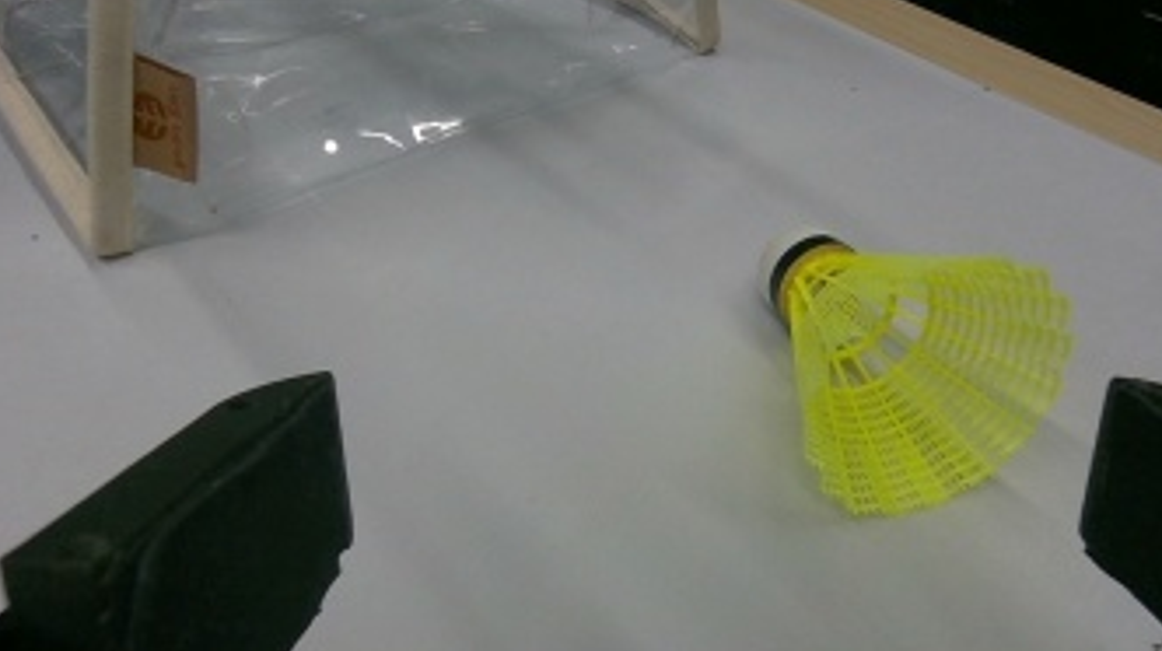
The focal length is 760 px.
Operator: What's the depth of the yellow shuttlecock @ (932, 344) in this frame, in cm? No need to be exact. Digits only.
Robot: 19
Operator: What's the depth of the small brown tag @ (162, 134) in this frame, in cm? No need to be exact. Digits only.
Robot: 21
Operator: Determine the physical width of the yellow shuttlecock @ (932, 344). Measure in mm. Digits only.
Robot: 59
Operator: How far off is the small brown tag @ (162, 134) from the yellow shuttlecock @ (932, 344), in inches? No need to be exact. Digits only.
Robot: 9
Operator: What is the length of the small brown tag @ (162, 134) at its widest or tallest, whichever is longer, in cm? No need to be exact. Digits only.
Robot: 3
